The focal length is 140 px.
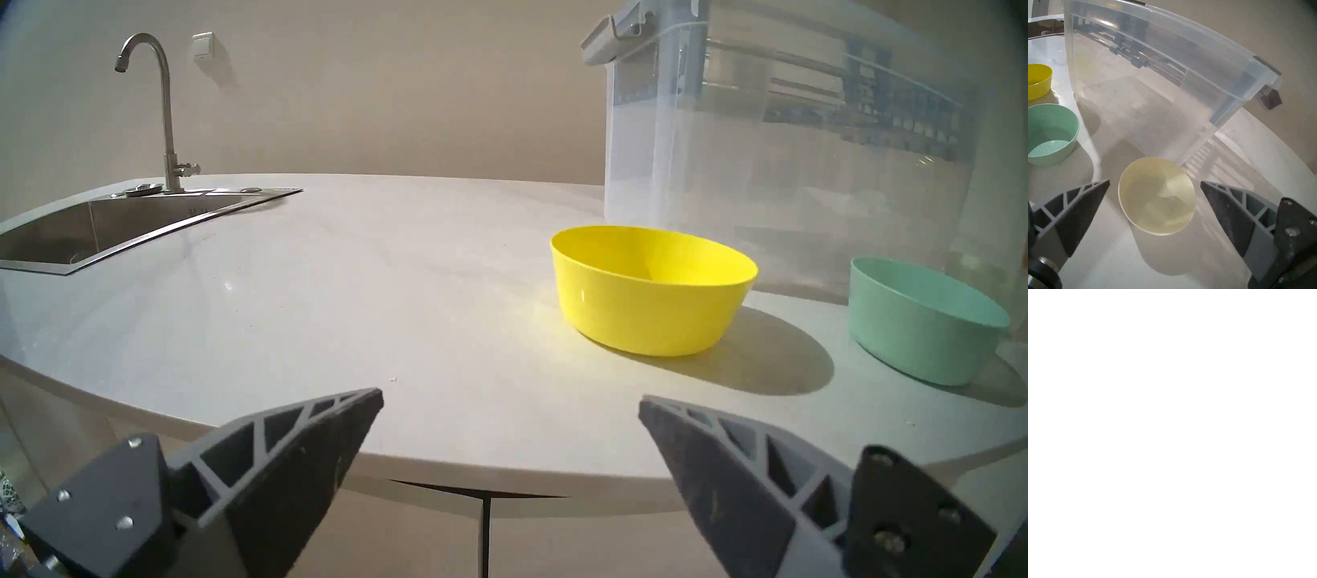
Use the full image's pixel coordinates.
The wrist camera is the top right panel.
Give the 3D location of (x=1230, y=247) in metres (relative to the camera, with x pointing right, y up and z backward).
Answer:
(0.110, -0.189, -0.241)

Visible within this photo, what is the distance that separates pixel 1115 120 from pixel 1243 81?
0.781ft

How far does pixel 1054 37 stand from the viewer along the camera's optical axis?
506 mm

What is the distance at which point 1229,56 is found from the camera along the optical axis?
0.115m

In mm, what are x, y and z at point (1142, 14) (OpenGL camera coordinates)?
(-27, 132, -121)

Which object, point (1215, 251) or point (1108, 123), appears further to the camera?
point (1108, 123)

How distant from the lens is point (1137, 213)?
21.3cm

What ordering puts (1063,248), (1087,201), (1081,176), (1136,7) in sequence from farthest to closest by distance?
(1081,176), (1136,7), (1087,201), (1063,248)

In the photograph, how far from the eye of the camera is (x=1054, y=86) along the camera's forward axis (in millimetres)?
312

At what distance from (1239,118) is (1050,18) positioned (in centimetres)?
142.4

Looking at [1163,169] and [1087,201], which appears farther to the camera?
[1163,169]

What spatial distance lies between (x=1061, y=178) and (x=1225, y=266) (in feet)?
1.024

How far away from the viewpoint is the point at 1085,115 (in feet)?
0.973

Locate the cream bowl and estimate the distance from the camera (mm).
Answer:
[1157,198], 243 mm

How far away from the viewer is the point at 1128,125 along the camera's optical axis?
262 millimetres

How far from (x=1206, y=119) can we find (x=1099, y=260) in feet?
0.750

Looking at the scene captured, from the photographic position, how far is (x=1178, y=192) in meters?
0.256

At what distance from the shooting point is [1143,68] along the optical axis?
17.4 cm
